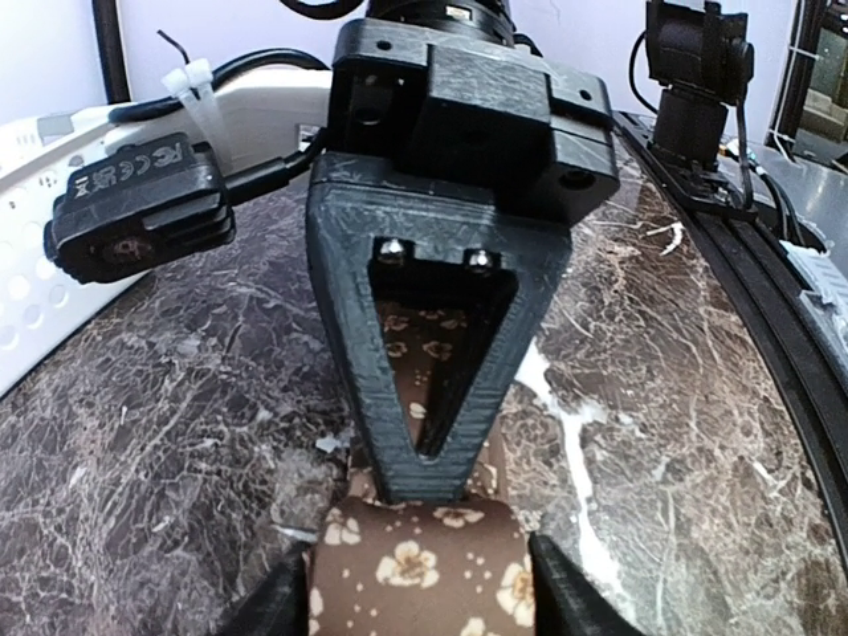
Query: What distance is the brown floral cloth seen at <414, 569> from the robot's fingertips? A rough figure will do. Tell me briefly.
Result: The distance from the fingertips to the brown floral cloth seen at <414, 569> is 3 centimeters.
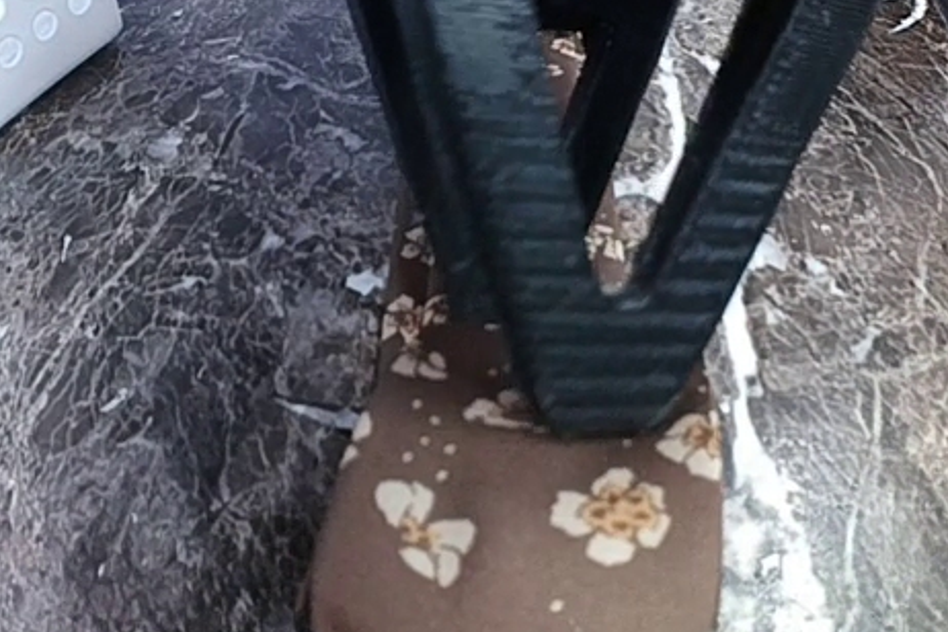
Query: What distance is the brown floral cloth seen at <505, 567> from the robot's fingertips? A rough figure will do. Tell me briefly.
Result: The distance from the fingertips to the brown floral cloth seen at <505, 567> is 4 centimeters.
